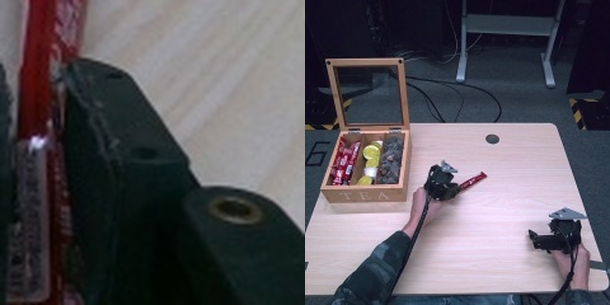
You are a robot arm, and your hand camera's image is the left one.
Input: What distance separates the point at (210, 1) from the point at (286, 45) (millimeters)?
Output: It's about 19 millimeters.
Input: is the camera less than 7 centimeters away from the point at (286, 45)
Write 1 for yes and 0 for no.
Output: 0
